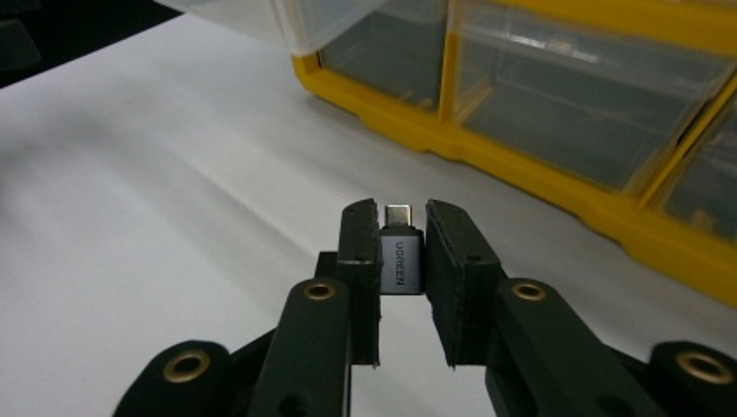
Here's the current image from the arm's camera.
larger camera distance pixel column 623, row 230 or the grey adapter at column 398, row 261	pixel column 623, row 230
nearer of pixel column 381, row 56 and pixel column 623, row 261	pixel column 623, row 261
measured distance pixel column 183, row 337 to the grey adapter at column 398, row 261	15.0 cm
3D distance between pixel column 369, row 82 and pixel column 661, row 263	20.8 cm
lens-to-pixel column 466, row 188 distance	24.3 cm
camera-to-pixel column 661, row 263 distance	19.0 cm
